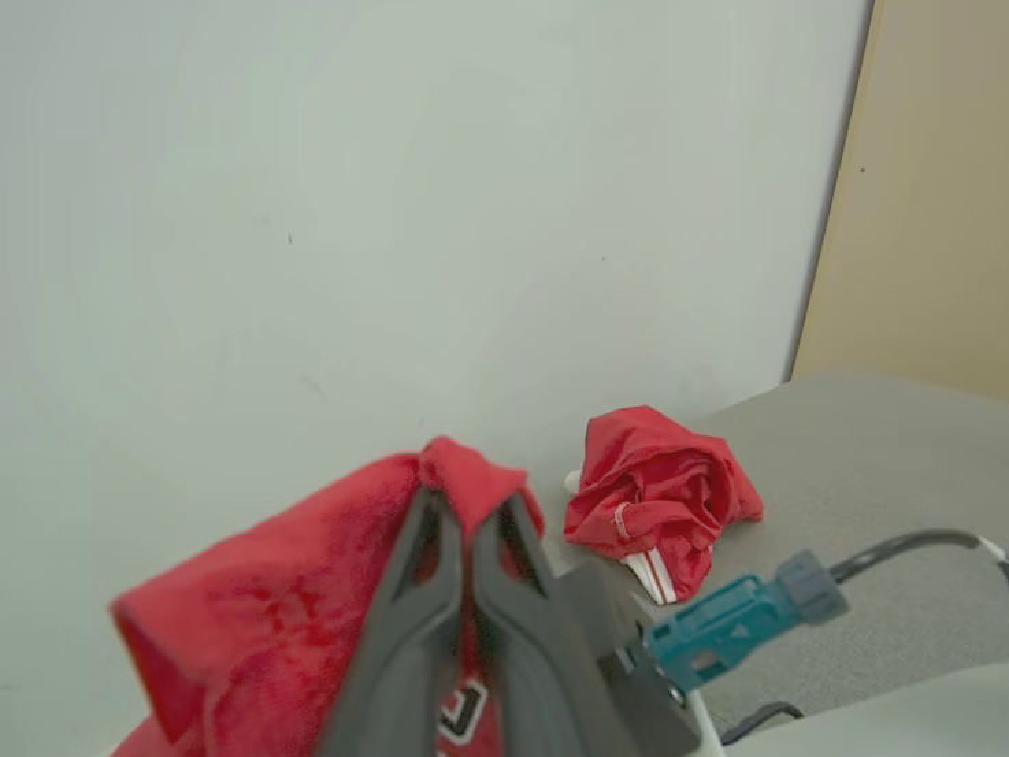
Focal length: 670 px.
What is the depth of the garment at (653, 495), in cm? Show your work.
Physical size ≈ 14.5 cm
Opposite edges: (585, 448), (715, 539)
Size in the image = √((715 − 585)² + (539 − 448)²) = 159 px
Distance from the camera = focal length × physical size / size in the image = 670 × 14.5 / 159 = 61.1 cm
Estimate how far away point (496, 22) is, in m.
0.792
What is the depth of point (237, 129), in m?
0.633
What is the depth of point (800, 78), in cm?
133.0
